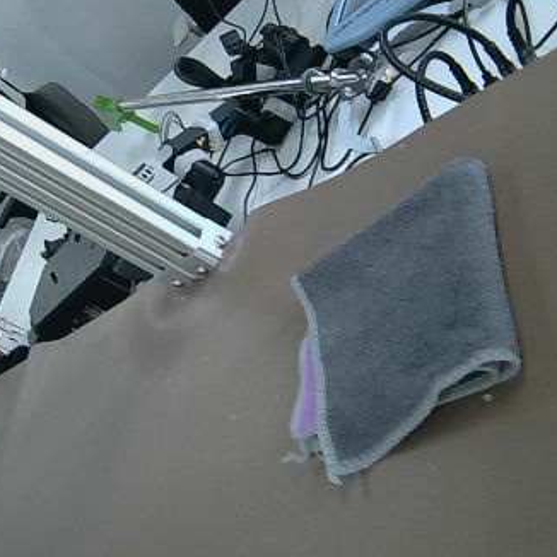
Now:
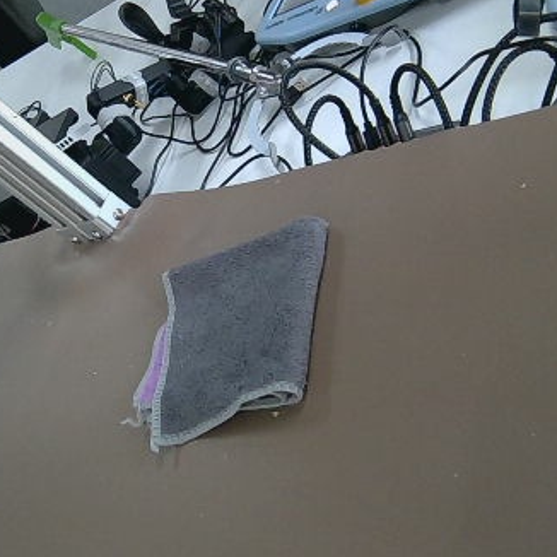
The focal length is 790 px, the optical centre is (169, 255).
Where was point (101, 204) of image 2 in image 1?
[199, 234]
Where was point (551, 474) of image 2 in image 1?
out of view
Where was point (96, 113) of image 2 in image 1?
[172, 165]
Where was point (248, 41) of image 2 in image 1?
[317, 55]
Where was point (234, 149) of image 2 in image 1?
[330, 163]
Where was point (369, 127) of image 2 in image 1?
[489, 78]
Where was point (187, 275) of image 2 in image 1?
[321, 273]
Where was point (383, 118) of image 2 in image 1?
[504, 62]
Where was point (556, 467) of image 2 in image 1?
out of view
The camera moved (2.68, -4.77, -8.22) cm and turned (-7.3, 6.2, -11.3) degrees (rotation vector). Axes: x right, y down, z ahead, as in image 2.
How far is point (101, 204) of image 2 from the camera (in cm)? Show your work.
Match in image 1: (199, 234)
Lens distortion: small
Corrected for the turn = (199, 234) rotated by (7.3, -6.2, 11.3) degrees = (127, 131)
Disparity in y = 131 - 204 = -73 px
Pixels from centre = 131 - 255 = -124 px
Depth = (focal length * move down - pixels from centre * move ahead) / disparity = (790 * (-4.77) - (-124) * (-8.22)) / (-73) = (-3768.3 - 1019.28) / (-73) = -4787.58 / (-73) = 65.6 cm
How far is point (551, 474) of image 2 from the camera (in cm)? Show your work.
Match in image 1: out of view, so can't triangulate
Estimated depth ~ 29.7 cm
